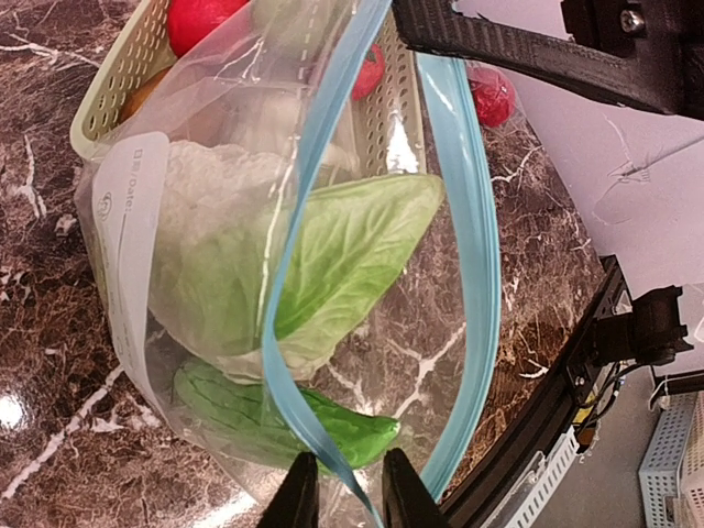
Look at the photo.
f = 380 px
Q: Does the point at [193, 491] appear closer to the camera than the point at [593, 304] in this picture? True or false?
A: True.
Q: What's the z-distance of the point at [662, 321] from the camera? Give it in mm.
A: 319
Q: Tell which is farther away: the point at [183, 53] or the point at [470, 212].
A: point at [183, 53]
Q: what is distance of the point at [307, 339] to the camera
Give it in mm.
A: 103
